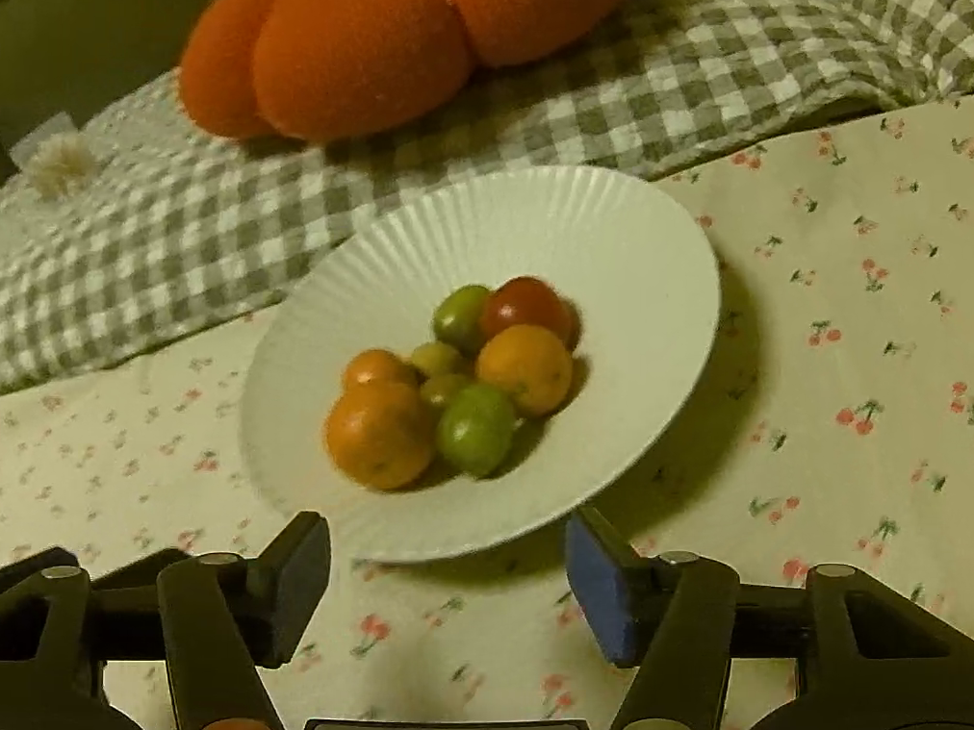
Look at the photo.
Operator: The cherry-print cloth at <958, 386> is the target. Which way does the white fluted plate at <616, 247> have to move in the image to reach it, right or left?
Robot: right
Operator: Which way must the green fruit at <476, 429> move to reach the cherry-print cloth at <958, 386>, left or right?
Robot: right
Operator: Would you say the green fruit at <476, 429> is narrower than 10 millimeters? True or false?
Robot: false
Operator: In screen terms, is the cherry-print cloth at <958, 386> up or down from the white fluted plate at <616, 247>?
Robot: down
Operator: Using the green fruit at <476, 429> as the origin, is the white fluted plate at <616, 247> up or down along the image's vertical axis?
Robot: up
